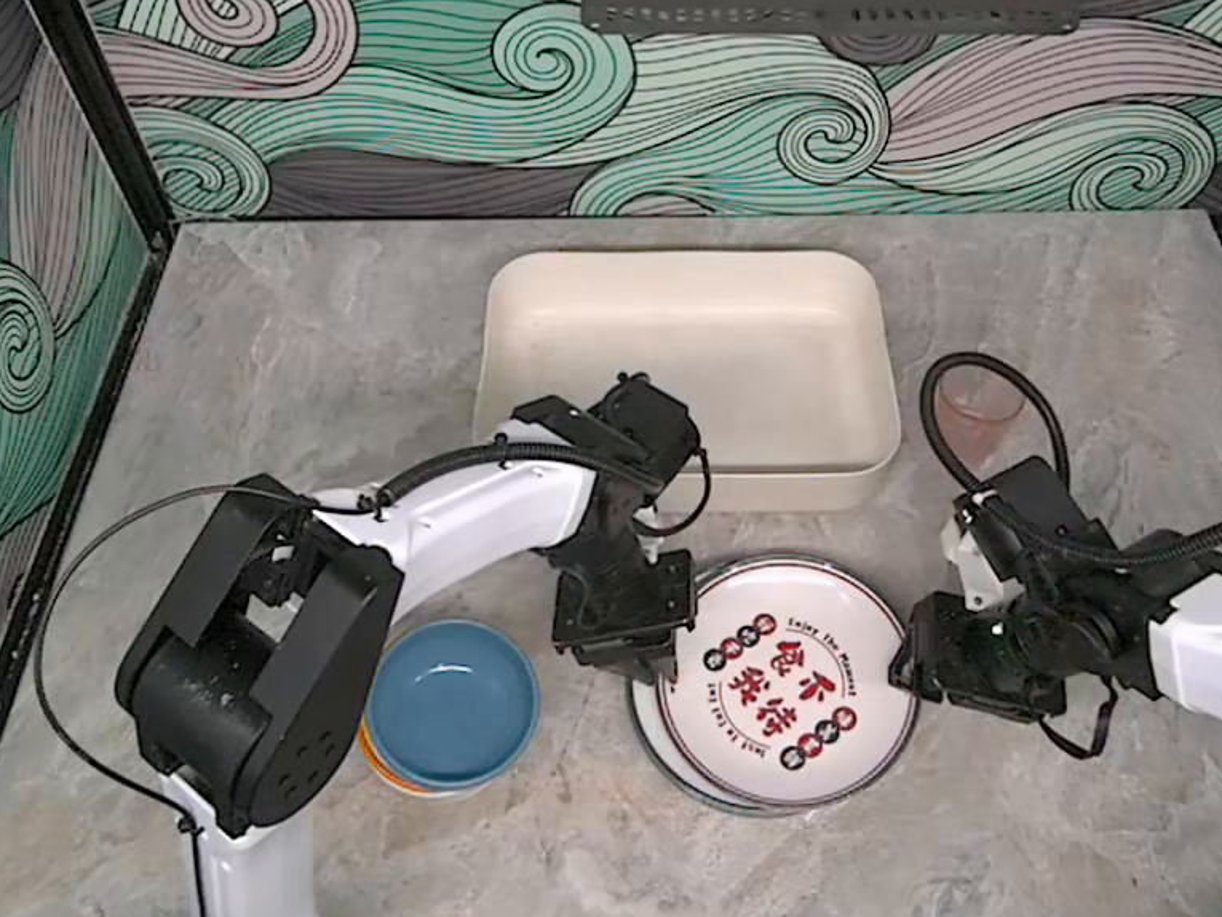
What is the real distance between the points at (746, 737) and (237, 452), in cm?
52.5
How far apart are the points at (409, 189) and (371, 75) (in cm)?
13.9
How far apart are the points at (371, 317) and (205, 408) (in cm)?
17.9
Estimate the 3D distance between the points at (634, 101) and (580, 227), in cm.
15.6
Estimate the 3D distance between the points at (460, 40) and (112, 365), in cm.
48.5
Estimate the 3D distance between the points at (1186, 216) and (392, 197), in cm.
86.7
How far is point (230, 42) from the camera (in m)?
1.130
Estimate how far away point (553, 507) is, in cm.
64.7
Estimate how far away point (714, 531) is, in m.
1.008
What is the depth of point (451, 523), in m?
0.567
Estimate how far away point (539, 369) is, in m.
1.124
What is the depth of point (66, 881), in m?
0.819
